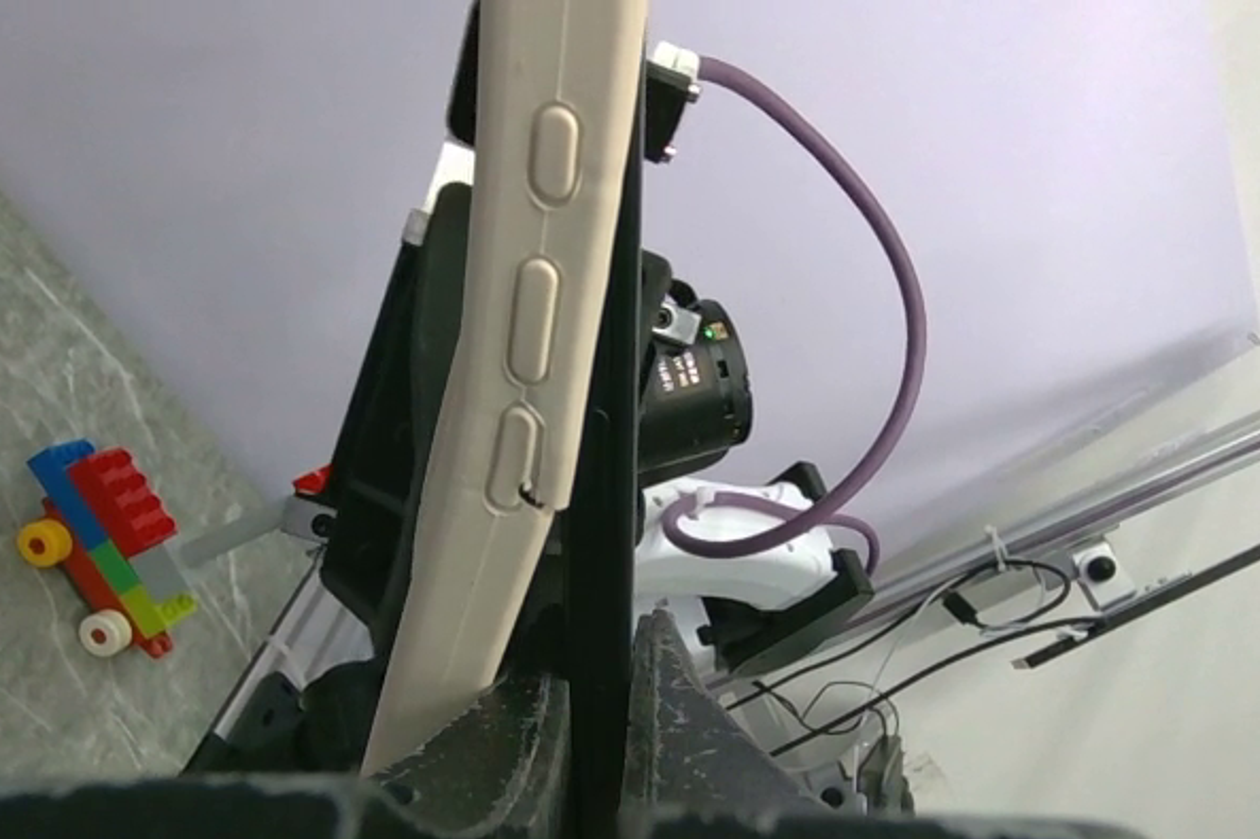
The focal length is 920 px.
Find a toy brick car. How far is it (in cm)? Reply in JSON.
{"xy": [103, 532], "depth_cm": 55.4}
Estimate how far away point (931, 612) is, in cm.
86.1
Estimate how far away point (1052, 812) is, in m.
1.273
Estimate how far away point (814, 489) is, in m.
0.538
